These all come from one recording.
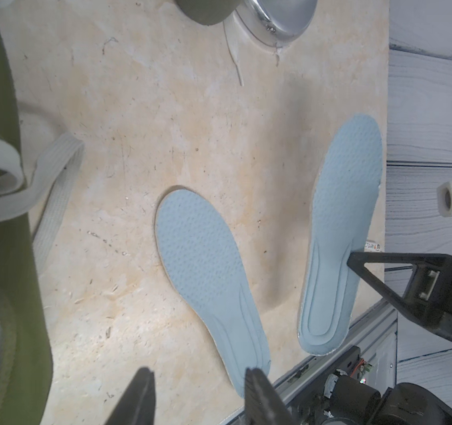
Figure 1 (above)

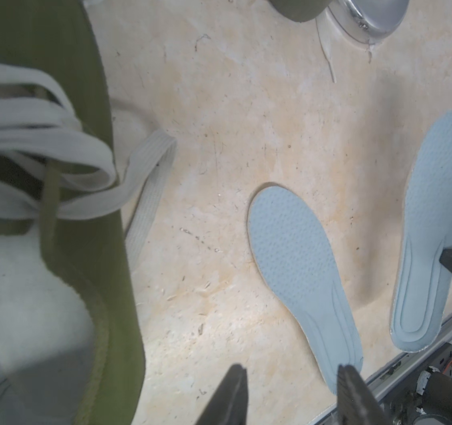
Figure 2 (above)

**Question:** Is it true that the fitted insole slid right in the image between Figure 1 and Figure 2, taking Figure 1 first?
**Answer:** yes

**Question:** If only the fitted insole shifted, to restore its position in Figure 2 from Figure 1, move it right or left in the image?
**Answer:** right

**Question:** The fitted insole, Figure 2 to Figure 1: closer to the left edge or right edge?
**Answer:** left edge

